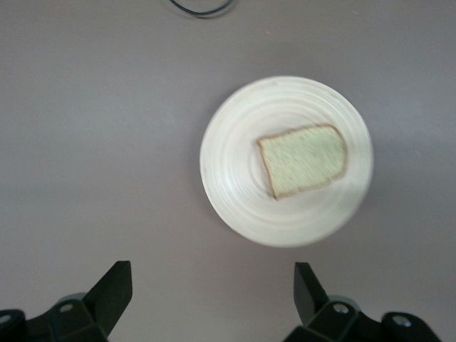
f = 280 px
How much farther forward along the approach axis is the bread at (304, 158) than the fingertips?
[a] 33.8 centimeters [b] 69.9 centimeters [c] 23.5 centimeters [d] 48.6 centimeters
[a]
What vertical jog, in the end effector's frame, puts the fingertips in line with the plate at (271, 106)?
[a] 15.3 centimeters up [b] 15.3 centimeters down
[a]
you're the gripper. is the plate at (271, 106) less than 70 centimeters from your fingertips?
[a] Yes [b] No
[a]
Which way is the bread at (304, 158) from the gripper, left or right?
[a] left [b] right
[b]
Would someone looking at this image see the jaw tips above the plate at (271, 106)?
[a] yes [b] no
[b]
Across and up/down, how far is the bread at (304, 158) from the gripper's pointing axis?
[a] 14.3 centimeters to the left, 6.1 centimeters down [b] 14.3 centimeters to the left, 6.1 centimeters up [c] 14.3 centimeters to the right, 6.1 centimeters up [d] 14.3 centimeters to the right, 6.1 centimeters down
[c]
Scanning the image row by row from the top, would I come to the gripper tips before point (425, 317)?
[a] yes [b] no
[a]
